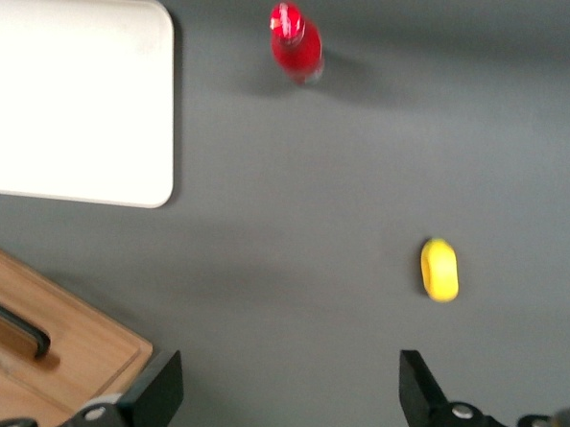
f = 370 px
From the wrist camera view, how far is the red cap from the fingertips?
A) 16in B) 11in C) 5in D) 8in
B) 11in
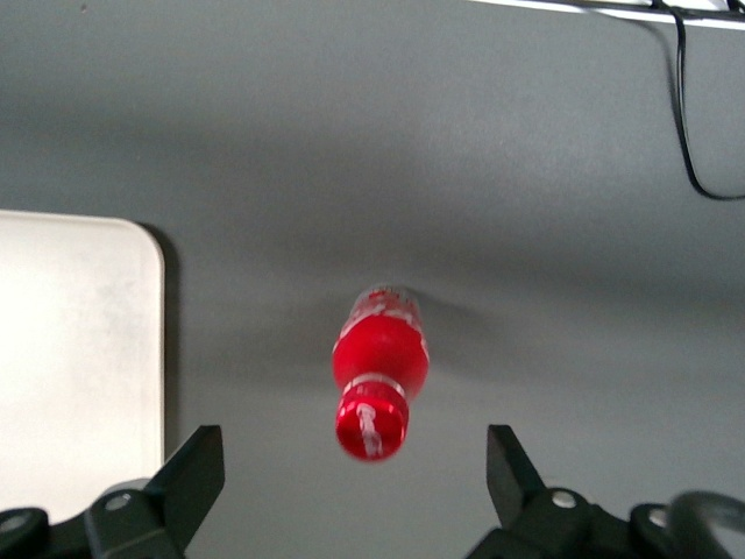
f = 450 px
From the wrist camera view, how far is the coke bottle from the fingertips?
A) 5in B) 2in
B) 2in
